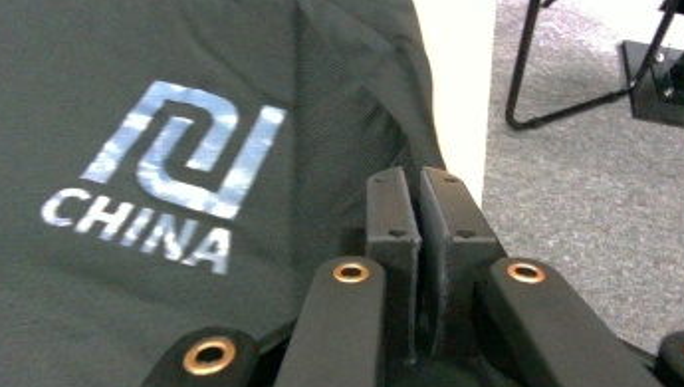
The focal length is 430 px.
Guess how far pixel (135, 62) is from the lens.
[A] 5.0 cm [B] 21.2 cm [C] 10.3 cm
B
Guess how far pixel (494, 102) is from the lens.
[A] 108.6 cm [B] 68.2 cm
A
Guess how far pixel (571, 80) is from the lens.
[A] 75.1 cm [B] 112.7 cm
B
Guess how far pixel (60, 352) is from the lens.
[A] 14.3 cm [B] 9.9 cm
A
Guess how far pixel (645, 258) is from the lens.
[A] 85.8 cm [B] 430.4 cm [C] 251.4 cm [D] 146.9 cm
A
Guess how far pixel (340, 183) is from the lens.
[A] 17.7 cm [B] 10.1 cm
A
